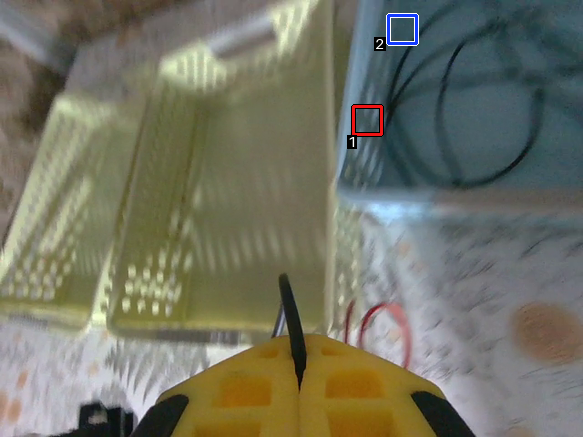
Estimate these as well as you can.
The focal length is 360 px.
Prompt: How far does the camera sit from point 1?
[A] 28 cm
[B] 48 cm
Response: [A] 28 cm

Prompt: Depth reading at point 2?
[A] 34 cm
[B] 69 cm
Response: [A] 34 cm

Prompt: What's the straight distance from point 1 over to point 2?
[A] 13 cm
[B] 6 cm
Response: [A] 13 cm

